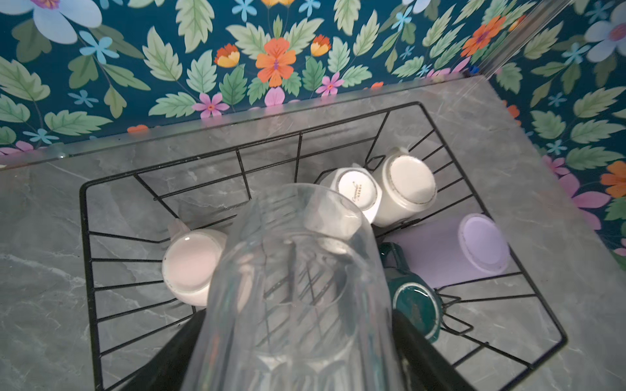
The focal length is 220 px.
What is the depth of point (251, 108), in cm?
42.8
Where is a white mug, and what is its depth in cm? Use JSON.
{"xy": [405, 178], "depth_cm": 29.3}
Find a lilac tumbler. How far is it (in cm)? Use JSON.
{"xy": [455, 249], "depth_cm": 22.3}
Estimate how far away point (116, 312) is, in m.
0.282
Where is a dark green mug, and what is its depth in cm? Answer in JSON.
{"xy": [416, 300], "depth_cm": 20.8}
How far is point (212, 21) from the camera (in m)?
0.286
